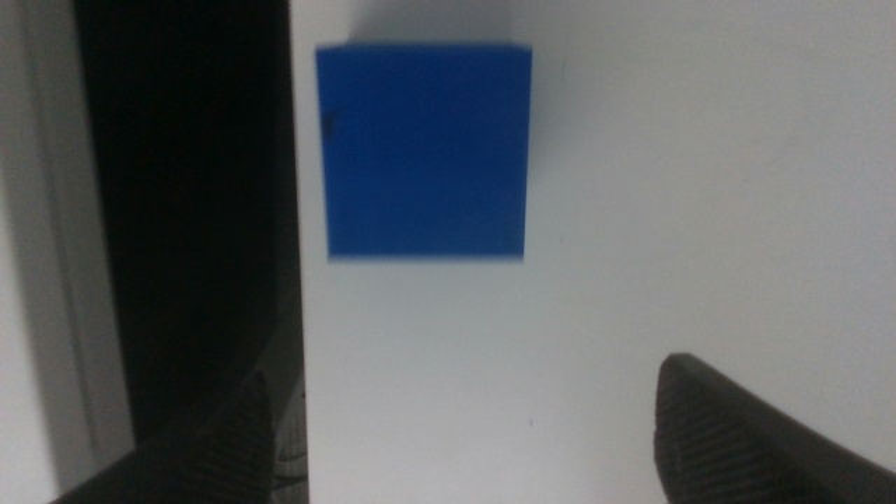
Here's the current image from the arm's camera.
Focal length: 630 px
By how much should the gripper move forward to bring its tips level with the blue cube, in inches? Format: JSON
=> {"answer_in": 1.9}
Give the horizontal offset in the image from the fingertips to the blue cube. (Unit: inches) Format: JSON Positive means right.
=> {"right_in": -0.4}
